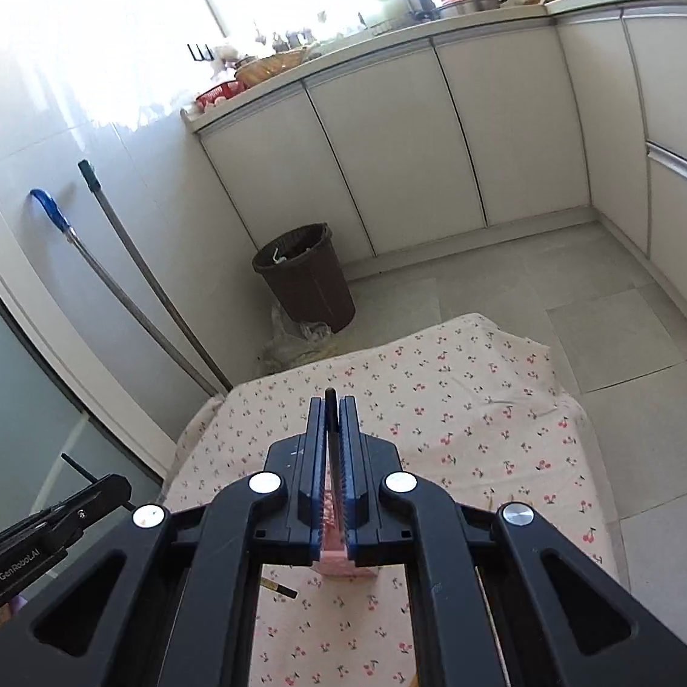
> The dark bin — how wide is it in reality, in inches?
8.4 inches.
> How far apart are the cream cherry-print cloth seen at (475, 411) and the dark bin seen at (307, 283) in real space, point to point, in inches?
27.6 inches.
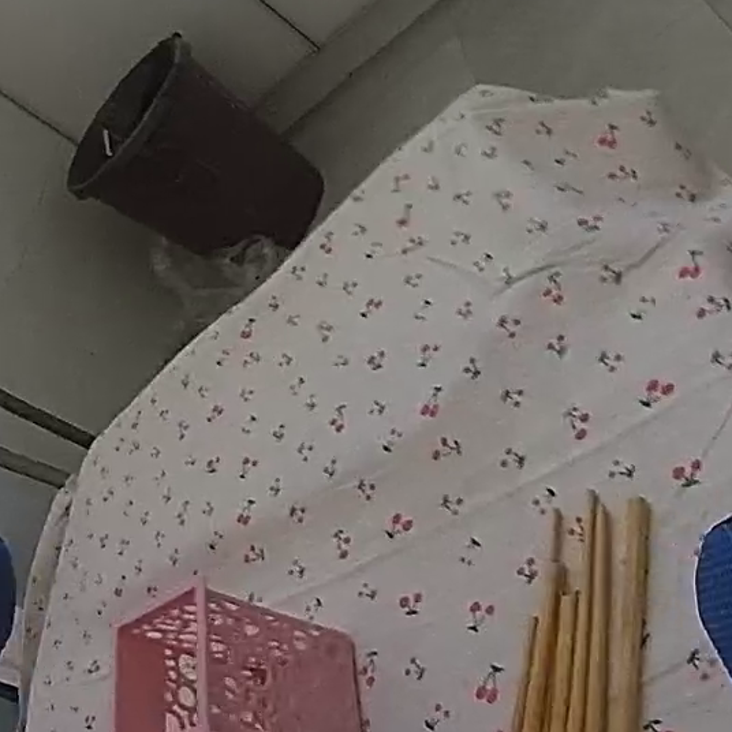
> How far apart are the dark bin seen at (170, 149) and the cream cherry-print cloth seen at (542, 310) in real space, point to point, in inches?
28.5 inches.
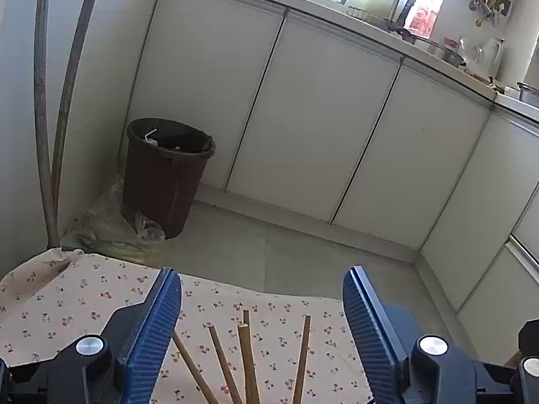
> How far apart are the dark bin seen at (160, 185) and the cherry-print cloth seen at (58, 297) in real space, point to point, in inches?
21.3 inches.
